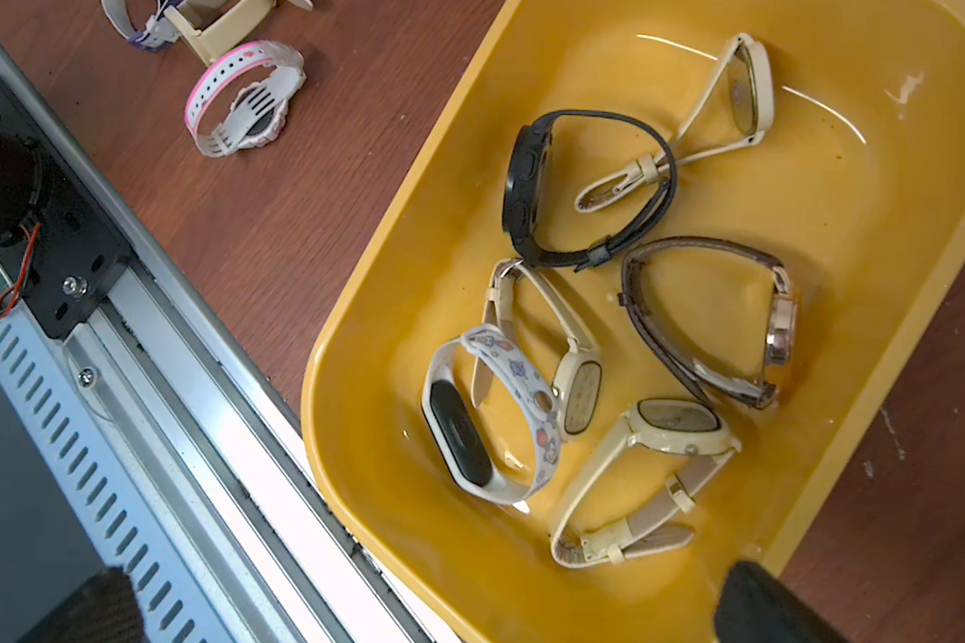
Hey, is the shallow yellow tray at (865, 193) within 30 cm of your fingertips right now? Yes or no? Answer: Yes
